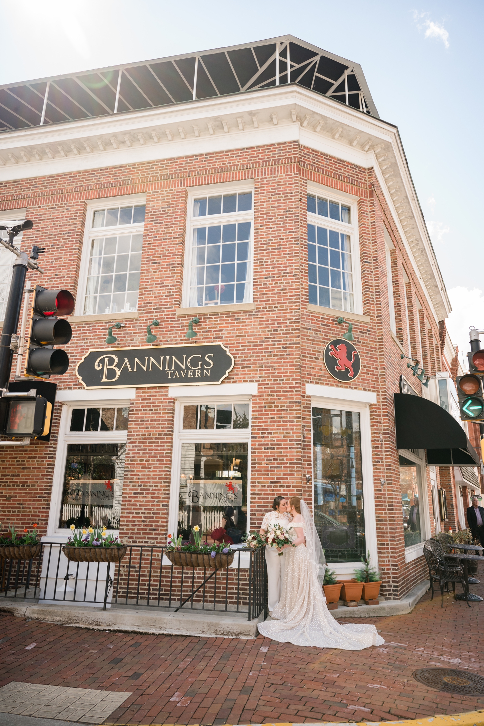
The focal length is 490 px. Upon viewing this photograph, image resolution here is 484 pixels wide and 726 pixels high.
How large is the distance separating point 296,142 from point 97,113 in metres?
7.01

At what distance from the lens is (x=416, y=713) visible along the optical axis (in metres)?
4.39

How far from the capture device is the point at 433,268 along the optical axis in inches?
654

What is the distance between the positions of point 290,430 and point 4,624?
202 inches

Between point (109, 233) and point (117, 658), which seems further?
point (109, 233)

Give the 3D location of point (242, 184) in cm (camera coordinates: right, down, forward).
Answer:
(2, -372, 1013)

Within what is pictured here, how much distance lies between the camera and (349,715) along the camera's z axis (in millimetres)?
4305

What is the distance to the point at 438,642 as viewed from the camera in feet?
21.9

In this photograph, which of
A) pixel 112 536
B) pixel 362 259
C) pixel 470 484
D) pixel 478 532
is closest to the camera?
pixel 112 536

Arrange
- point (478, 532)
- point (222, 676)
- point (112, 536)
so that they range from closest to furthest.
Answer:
point (222, 676)
point (112, 536)
point (478, 532)

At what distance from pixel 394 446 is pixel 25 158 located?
407 inches

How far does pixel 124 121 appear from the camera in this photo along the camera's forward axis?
34.1 ft

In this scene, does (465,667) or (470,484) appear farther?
(470,484)

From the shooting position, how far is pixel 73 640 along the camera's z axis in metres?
6.43

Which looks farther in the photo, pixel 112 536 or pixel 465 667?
pixel 112 536

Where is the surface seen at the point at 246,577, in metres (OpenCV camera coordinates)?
(0.07, 3.47, 7.86)

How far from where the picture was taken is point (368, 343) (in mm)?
9516

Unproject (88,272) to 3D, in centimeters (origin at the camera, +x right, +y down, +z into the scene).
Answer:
(-336, -198, 1063)

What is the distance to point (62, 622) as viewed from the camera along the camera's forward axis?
7.10 meters

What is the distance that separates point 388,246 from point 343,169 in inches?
113

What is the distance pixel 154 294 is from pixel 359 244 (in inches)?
173

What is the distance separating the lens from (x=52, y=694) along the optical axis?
476 centimetres

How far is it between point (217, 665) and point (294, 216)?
24.6ft
